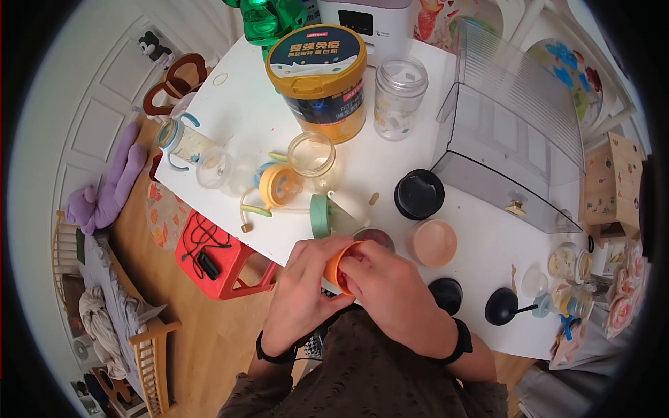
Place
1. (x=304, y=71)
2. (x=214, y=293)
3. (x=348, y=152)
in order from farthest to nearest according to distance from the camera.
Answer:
(x=214, y=293), (x=348, y=152), (x=304, y=71)

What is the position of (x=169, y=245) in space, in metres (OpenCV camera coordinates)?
(-1.196, 0.271, 1.219)

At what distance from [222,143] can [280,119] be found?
0.14 metres

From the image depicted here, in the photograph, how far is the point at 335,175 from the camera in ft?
1.18

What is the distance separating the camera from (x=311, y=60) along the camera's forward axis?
206mm

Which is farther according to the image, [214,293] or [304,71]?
[214,293]

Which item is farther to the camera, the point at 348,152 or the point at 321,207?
the point at 348,152

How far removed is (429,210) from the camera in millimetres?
315

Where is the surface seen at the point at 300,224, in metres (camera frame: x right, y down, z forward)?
(-0.054, 0.028, 0.363)

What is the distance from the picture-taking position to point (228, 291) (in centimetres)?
66.6

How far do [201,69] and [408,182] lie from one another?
4.009 feet

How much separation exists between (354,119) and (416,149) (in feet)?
0.41

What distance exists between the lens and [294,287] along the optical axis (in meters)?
0.21

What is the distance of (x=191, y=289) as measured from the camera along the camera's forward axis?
1.13 m

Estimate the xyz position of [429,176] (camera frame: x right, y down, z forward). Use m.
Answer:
(0.151, -0.050, 0.303)

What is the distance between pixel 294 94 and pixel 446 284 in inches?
14.13

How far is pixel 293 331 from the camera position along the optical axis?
21.4 centimetres

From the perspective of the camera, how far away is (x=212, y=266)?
2.073ft

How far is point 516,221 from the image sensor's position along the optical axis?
0.29 m

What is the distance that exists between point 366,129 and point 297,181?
0.514 ft

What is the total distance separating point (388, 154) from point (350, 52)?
0.19 metres

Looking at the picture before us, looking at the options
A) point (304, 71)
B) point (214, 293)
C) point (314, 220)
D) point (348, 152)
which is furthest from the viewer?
point (214, 293)
